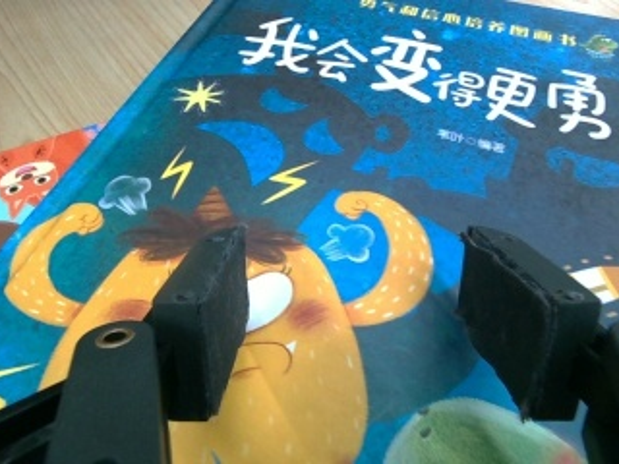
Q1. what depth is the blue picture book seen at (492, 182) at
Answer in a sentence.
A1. The camera is 13.1 centimetres from the blue picture book seen at (492, 182).

